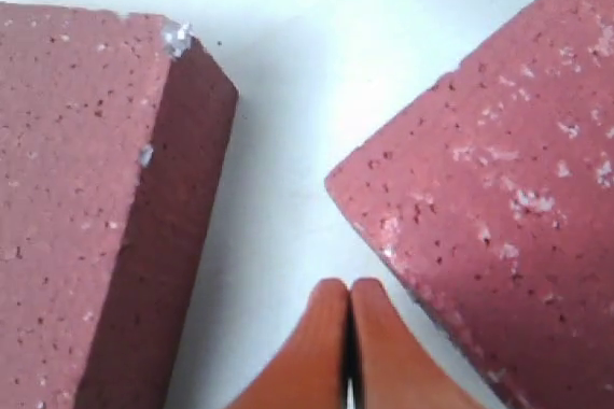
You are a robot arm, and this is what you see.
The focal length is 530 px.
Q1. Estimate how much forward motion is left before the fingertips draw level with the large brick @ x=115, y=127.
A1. 3.0 cm

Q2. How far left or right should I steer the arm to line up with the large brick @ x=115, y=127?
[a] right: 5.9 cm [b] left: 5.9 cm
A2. [b] left: 5.9 cm

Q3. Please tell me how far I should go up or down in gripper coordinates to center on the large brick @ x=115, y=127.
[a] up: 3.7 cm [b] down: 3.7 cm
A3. [a] up: 3.7 cm

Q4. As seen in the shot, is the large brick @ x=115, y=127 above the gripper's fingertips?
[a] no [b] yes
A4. [b] yes

